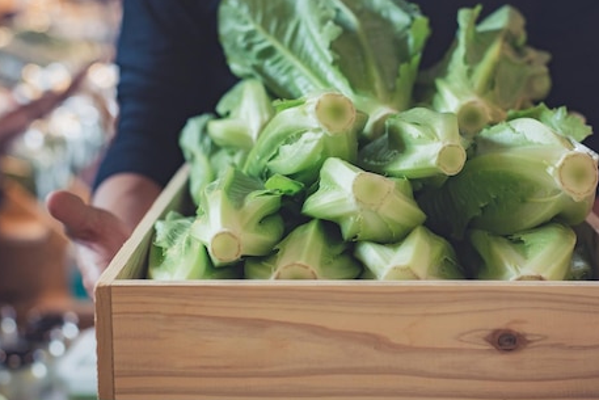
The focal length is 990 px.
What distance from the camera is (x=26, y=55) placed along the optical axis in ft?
15.1

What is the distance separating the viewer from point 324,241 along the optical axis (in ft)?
3.21

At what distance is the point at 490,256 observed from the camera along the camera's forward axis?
974 mm

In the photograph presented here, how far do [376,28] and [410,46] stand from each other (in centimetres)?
5

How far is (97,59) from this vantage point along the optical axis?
4.88 meters

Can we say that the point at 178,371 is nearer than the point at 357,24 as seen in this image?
Yes

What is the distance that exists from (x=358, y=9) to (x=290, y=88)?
140 millimetres

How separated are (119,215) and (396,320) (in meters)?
0.59

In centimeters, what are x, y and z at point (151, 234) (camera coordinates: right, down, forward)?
(-16, 4, 107)

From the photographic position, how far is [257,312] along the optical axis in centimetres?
91

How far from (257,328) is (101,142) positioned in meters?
3.28

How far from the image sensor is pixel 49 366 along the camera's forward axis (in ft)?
7.81

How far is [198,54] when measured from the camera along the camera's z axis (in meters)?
1.54

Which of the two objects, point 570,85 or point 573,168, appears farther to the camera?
point 570,85

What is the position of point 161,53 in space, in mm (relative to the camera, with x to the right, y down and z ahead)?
(-206, -220, 1490)

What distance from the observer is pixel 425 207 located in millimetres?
1031

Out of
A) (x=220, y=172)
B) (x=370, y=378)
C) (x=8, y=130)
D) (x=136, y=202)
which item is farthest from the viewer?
(x=8, y=130)

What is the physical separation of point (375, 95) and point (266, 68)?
0.19 m

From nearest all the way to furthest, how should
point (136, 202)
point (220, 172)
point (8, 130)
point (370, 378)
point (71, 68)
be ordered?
point (370, 378)
point (220, 172)
point (136, 202)
point (8, 130)
point (71, 68)

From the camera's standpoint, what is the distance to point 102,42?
18.7 ft

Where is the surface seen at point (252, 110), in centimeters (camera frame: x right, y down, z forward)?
(-6, -11, 122)

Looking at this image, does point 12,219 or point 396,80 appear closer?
point 396,80

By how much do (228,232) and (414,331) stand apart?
195 mm
